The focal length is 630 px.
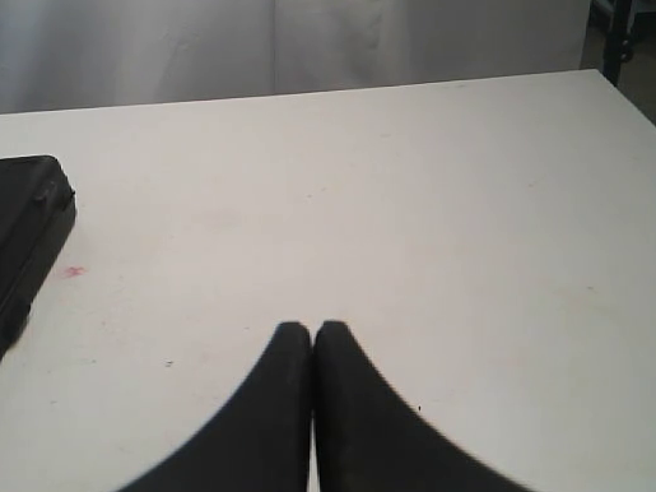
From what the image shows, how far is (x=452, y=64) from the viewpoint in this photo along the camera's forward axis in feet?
2.68

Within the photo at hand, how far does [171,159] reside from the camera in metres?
0.57

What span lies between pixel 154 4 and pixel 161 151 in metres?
0.29

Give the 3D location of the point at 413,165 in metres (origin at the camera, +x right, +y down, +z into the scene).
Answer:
(0.073, -0.069, 0.538)

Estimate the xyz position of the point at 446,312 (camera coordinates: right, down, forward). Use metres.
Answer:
(0.072, 0.041, 0.389)

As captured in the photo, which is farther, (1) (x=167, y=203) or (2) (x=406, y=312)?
(1) (x=167, y=203)

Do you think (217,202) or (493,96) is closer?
(217,202)

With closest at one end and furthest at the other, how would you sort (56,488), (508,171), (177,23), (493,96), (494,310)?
(56,488) < (494,310) < (508,171) < (493,96) < (177,23)

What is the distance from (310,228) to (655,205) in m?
0.25

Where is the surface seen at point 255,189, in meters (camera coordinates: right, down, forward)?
(-0.060, -0.047, 0.519)

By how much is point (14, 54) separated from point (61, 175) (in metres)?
0.46

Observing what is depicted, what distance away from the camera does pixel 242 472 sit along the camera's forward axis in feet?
0.22

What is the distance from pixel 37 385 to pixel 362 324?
19.1cm

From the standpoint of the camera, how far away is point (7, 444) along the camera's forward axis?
32.5 centimetres

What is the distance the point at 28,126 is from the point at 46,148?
2.56 inches

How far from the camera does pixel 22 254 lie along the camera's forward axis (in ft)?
1.30

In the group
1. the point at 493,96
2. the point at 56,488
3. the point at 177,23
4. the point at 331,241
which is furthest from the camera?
the point at 177,23

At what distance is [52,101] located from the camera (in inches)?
33.08

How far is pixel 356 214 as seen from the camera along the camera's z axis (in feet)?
1.58

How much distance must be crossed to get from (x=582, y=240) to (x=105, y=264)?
1.099 ft

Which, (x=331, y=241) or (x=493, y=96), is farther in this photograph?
(x=493, y=96)

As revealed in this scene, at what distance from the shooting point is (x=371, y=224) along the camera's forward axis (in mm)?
468

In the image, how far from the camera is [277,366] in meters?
0.10
